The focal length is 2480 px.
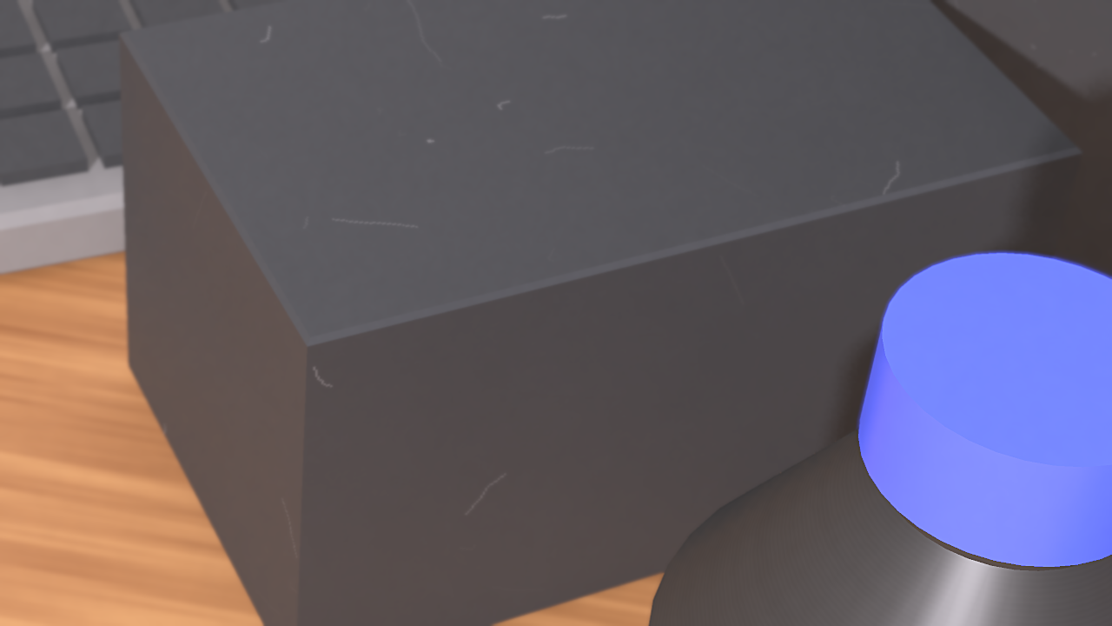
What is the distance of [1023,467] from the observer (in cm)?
22.2

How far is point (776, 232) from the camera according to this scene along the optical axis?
1.208ft

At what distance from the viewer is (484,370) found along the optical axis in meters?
0.36

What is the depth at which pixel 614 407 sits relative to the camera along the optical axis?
377 mm

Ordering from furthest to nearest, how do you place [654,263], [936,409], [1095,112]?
[1095,112], [654,263], [936,409]

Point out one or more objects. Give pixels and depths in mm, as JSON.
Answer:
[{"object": "box", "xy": [536, 271], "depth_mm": 354}]

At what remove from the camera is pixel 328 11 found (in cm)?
39.8

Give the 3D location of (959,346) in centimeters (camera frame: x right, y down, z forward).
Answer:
(3.8, 0.3, 23.3)

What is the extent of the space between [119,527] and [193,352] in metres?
0.04

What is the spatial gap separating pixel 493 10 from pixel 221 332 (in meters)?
0.07

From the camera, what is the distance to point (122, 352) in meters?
0.44

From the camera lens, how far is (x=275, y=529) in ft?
1.23

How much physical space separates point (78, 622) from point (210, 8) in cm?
14.9

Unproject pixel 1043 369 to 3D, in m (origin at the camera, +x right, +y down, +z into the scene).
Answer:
(0.046, 0.005, 0.232)

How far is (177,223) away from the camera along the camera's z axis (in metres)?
0.39

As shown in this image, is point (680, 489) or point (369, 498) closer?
point (369, 498)

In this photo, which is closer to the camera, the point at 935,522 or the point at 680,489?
the point at 935,522

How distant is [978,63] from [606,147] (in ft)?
0.23
